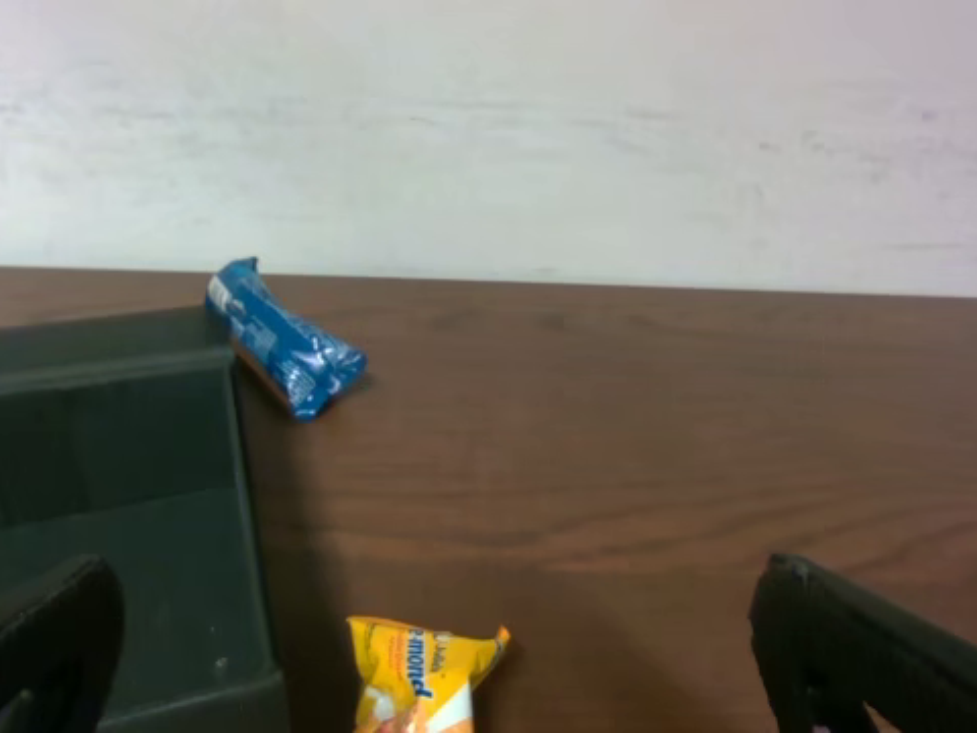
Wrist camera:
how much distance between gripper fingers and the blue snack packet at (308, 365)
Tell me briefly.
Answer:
The gap is 338 millimeters.
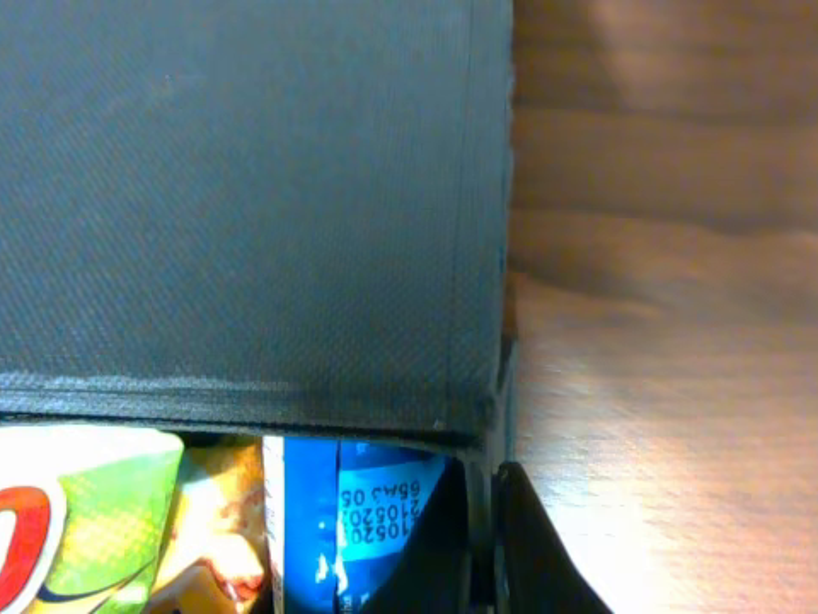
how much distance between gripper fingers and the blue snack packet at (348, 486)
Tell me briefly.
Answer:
The gap is 22 millimeters.
